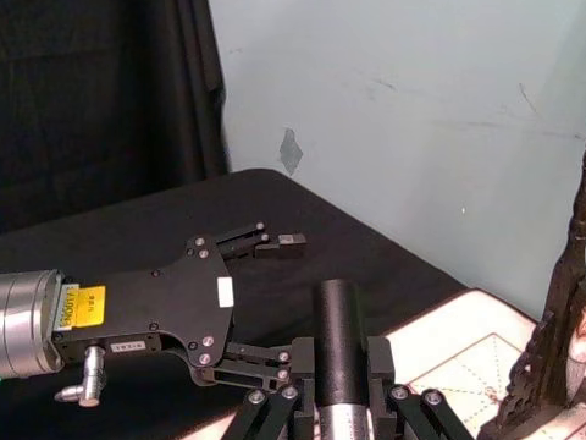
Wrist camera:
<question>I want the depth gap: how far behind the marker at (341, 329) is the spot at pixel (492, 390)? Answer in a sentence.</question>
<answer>That's about 0.206 m.</answer>
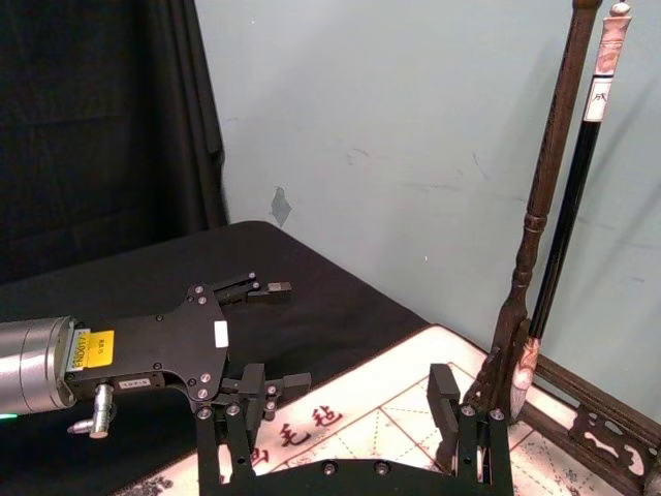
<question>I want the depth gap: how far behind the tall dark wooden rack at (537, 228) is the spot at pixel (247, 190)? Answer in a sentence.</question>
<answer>That's about 0.565 m.</answer>
